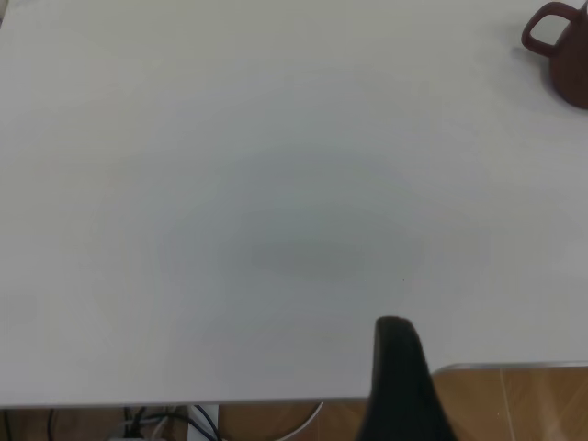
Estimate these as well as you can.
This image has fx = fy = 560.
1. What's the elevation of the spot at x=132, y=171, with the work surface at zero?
about 0.0 cm
